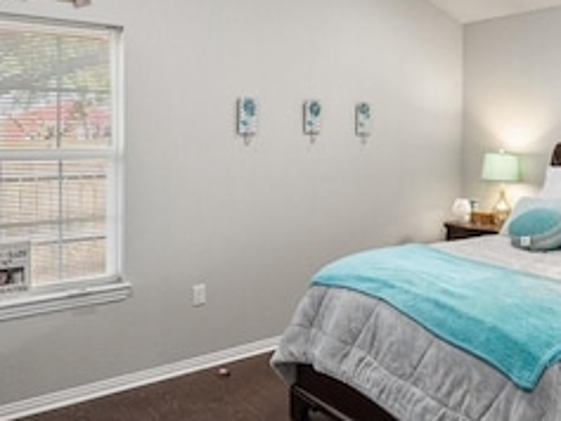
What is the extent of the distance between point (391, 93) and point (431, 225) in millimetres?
1129

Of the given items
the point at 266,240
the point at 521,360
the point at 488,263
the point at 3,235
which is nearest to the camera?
the point at 521,360

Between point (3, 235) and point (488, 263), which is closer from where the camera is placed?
point (488, 263)

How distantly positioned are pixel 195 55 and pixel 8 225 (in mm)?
1308

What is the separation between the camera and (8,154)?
357 cm

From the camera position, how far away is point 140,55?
374 cm

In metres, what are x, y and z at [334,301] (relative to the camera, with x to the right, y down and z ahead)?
(0.27, 0.39, 2.96)

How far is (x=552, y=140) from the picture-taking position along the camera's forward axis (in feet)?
14.3

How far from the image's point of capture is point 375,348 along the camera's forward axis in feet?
8.78

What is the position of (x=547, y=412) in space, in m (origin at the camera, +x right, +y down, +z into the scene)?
(0.82, 0.61, 1.91)

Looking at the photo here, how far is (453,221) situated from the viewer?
15.8 ft

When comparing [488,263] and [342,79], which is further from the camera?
[342,79]

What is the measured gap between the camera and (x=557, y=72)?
4.22 metres

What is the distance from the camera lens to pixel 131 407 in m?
3.65

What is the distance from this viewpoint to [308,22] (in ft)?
14.0

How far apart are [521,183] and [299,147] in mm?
1718

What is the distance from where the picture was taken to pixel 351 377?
2762 mm

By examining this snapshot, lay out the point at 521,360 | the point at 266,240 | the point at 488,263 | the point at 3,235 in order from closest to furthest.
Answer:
the point at 521,360
the point at 488,263
the point at 3,235
the point at 266,240

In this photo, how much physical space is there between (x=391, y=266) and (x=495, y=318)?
0.78 m

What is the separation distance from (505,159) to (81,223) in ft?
9.08

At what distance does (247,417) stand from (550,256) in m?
1.70

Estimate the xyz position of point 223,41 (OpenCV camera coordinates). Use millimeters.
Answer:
(-311, -1036, 3978)
